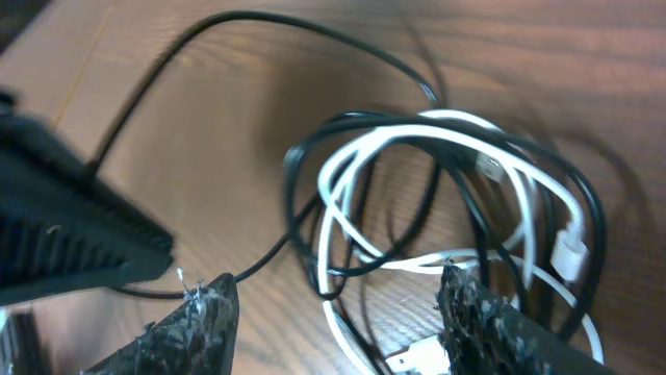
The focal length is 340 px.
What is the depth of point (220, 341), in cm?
8.8
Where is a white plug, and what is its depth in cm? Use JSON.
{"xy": [569, 251], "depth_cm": 12.9}
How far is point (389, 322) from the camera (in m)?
0.163
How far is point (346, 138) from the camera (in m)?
0.216
